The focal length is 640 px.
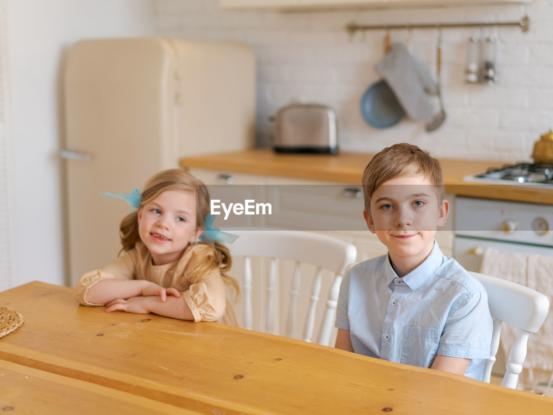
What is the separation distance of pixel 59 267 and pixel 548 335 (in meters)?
2.14

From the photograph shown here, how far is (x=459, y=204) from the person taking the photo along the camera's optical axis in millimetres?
2139

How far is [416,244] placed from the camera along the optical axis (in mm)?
1229

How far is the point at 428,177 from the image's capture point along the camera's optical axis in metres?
1.27

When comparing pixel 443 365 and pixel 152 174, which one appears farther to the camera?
pixel 152 174

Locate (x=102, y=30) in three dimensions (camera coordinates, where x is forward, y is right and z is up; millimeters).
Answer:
(3073, -830, 846)

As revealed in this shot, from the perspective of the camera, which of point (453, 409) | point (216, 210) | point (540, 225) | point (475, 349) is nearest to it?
point (453, 409)

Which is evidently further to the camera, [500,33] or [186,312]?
[500,33]

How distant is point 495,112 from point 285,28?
3.53ft

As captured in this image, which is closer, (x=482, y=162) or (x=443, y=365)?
(x=443, y=365)

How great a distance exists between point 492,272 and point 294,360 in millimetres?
1215

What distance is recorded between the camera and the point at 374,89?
283cm

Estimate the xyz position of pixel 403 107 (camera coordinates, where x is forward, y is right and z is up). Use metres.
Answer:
(2.74, 0.54, 0.43)

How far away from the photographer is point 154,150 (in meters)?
2.65

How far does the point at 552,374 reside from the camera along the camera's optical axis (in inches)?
79.5

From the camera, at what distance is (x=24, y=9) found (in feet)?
8.85

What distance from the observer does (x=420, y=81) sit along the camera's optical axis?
8.87ft

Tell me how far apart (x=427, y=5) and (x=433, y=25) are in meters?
0.09

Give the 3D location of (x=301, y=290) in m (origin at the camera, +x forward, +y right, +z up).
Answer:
(2.52, 0.10, -0.33)

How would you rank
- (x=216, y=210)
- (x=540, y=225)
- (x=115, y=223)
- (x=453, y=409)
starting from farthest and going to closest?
1. (x=115, y=223)
2. (x=216, y=210)
3. (x=540, y=225)
4. (x=453, y=409)

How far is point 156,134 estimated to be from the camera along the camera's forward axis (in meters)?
2.64

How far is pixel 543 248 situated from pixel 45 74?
7.06ft

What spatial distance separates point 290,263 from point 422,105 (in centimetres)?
87
